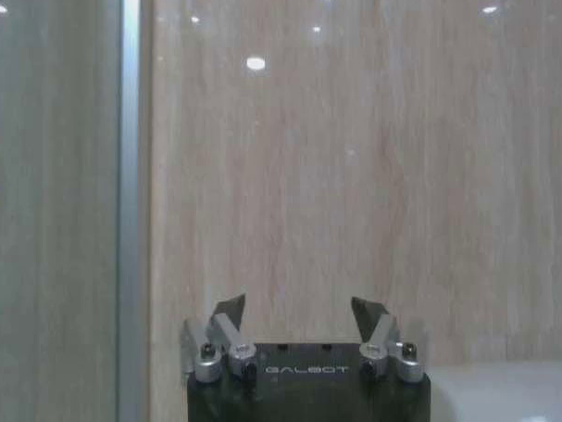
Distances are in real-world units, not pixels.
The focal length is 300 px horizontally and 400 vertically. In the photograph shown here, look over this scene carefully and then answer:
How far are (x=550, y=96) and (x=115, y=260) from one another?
0.699 meters

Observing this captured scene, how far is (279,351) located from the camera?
139 millimetres

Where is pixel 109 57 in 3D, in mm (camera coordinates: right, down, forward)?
(-226, -152, 407)

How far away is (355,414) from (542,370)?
1.537 feet

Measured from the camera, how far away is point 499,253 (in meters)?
0.468

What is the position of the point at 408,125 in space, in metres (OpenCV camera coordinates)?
(0.201, -0.099, 0.469)

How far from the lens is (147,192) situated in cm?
41.9

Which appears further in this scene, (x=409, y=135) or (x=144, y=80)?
(x=409, y=135)

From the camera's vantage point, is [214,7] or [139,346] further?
[214,7]

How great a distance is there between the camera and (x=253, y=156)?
17.32 inches

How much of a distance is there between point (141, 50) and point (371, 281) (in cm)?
40.0

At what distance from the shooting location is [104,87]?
41.0 centimetres

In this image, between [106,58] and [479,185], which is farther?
[479,185]

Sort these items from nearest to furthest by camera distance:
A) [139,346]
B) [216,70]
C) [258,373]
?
1. [258,373]
2. [139,346]
3. [216,70]

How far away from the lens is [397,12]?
1.579ft

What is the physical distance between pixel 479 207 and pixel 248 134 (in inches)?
14.65

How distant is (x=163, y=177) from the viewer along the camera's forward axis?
1.392ft

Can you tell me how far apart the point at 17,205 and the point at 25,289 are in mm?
91

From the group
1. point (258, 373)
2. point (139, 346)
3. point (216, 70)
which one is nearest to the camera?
point (258, 373)

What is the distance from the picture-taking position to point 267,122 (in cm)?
44.6

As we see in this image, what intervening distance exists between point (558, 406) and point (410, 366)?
331 mm

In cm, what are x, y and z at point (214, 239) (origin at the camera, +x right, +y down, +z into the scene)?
(-9.2, 3.1, 42.5)

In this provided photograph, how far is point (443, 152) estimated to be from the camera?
472mm
